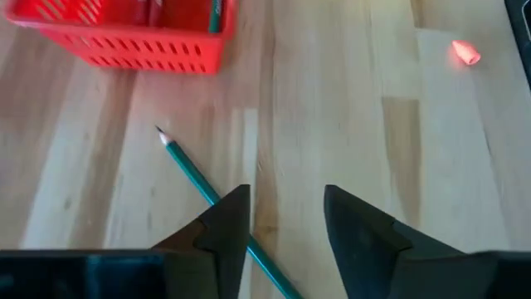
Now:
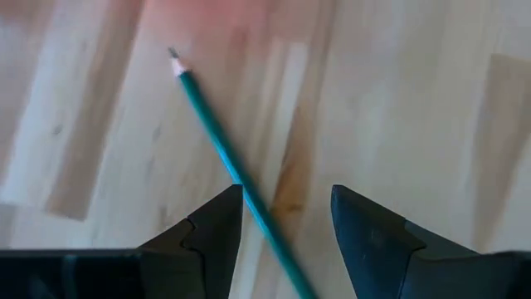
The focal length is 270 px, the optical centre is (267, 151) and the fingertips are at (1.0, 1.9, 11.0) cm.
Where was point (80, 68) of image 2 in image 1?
[84, 154]
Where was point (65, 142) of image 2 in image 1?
[75, 214]
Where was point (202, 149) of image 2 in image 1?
[190, 197]
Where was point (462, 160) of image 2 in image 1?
[383, 173]
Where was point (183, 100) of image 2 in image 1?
[171, 163]
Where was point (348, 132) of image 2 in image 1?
[298, 167]
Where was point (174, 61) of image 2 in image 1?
[161, 135]
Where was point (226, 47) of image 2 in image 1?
[198, 119]
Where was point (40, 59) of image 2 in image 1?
[49, 153]
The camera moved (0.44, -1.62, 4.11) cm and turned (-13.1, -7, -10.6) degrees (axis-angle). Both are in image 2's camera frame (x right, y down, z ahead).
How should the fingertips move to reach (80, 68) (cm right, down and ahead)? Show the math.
Same point in image 1: (84, 154)
Lens distortion: small
Corrected for the turn = (84, 154) rotated by (13.1, 7, 10.6) degrees = (131, 64)
Disparity in x = 131 − 80 = 51 px
Pixels from centre = 131 − 267 = -136 px
Depth = (focal length × move right − pixels from centre × move ahead) / disparity = (270 × 0.44 − (-136) × 4.11) / 51 = (118.8 − (-558.96)) / 51 = 677.76 / 51 = 13.3 cm
Right of the camera = (x − centre x) × depth / focal length = (80 − 267) × 13.3 / 270 = -9.2 cm
Down from the camera = (y − centre y) × depth / focal length = (68 − 151) × 13.3 / 270 = -4.1 cm
From the fingertips = (right, down, depth) − fingertips = (-9.2, -4.1, 13.3) − (1.0, 1.9, 11.0) = (-10.2, -6.0, 2.3) cm
Between the fingers? no
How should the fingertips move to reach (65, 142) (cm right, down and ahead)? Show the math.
Same point in image 1: (75, 214)
Lens distortion: small
Corrected for the turn = (75, 214) rotated by (13.1, 7, 10.6) degrees = (121, 119)
Disparity in x = 121 − 65 = 56 px
Pixels from centre = 121 − 267 = -146 px
Depth = (focal length × move right − pixels from centre × move ahead) / disparity = (270 × 0.44 − (-146) × 4.11) / 56 = (118.8 − (-600.06)) / 56 = 718.86 / 56 = 12.8 cm
Right of the camera = (x − centre x) × depth / focal length = (65 − 267) × 12.8 / 270 = -9.6 cm
Down from the camera = (y − centre y) × depth / focal length = (142 − 151) × 12.8 / 270 = -0.4 cm
From the fingertips = (right, down, depth) − fingertips = (-9.6, -0.4, 12.8) − (1.0, 1.9, 11.0) = (-10.6, -2.3, 1.8) cm
Between the fingers? no
